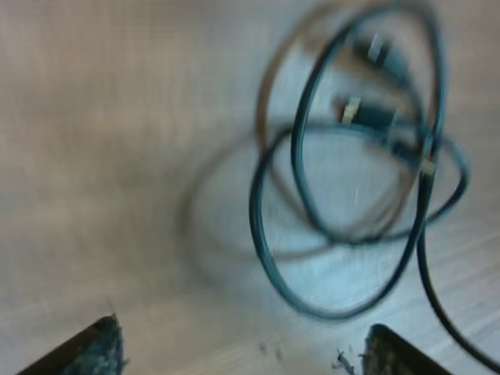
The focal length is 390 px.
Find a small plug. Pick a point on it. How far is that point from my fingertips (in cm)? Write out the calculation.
Where the fingertips would meet: at (245, 340), depth ~ 9.5 cm
Small plug: at (375, 50), depth ~ 21.2 cm
Ahead = object depth - fingertip depth = 21.2 - 9.5 = 11.7 cm
Right of the fingertips ~ 7.1 cm
Down from the fingertips ~ -11.9 cm
Distance = sqrt(ahead**2 + right**2 + down**2) = sqrt(11.7**2 + 7.1**2 + (-11.9)**2) = 18.1 cm
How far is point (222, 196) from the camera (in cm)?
19.4
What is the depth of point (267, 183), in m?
0.20
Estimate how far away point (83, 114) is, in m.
0.15
